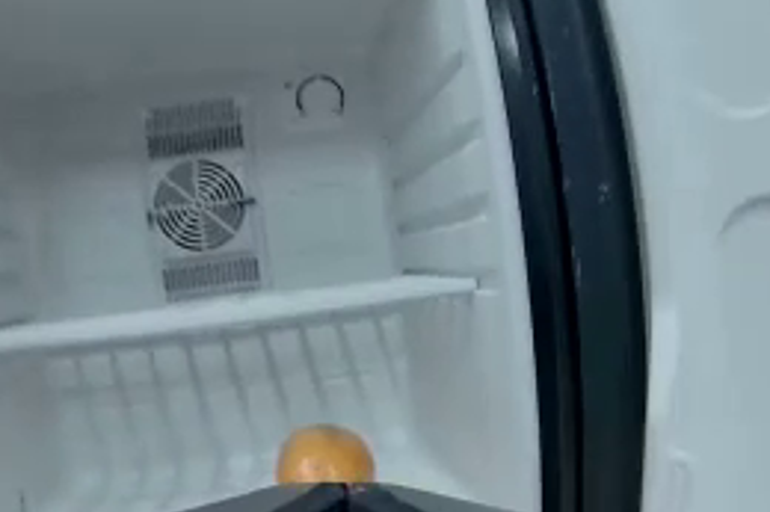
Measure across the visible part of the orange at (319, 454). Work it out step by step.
Actual size: about 6.2 cm
Edge pixels: (279, 454), (371, 454)
Size in pixels = 371 - 279 = 92 px
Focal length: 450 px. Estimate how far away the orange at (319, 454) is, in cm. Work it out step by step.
Distance = focal length * actual size / size in pixels = 450 * 6.2 / 92 = 30.3 cm
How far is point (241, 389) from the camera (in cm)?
40.9
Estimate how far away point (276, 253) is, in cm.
40.5
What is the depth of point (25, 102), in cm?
34.7
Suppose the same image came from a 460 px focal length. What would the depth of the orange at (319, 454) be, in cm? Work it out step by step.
Distance = focal length * actual size / size in pixels = 460 * 6.2 / 92 = 31.0 cm
